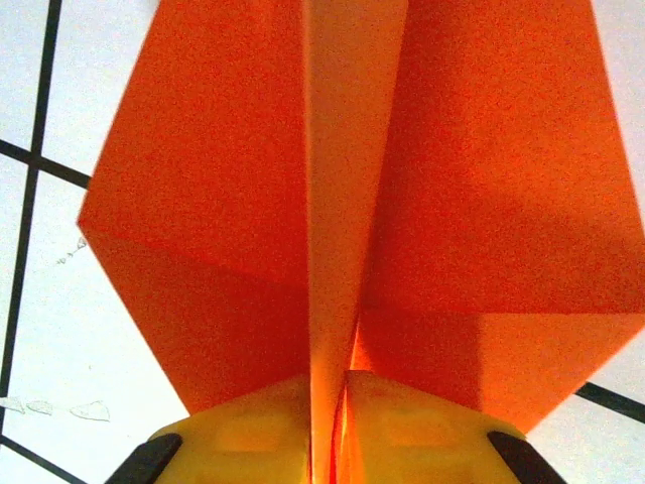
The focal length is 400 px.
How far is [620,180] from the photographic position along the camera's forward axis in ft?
0.26

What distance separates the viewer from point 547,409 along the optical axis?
8.9 centimetres

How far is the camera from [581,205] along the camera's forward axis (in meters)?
0.08

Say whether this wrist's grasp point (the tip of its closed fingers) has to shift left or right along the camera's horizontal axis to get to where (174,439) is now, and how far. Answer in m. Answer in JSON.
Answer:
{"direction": "left", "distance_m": 0.026}

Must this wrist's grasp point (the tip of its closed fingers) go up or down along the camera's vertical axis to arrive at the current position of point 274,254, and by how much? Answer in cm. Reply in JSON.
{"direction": "up", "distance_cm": 3.3}

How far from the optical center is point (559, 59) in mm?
78

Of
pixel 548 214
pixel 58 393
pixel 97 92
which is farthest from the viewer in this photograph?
pixel 58 393

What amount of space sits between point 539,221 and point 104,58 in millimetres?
112

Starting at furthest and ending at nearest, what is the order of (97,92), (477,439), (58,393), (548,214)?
(58,393) > (97,92) > (548,214) > (477,439)

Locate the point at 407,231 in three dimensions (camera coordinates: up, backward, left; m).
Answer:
(0.003, -0.085, -0.018)

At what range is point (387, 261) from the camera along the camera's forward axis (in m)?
0.09

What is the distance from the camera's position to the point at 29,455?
0.14 meters

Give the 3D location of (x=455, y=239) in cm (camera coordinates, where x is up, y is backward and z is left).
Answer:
(0.1, -8.4, -2.8)

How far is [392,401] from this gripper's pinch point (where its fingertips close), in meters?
0.02

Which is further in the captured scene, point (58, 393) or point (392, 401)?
point (58, 393)

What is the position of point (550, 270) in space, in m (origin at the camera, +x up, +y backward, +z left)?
(-0.005, -0.083, -0.048)

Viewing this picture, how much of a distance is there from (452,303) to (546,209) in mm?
27

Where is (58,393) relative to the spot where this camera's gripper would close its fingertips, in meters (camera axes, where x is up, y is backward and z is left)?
(-0.014, -0.035, 0.088)

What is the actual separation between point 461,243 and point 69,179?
0.11 m

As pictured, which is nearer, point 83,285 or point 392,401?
point 392,401

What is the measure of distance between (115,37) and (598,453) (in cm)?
15.2

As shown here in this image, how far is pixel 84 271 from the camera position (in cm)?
11.6

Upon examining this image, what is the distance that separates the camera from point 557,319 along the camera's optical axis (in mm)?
84

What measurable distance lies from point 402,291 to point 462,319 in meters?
0.01

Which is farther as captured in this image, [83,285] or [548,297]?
[83,285]

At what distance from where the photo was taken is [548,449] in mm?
92

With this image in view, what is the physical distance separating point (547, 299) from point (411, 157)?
0.137ft
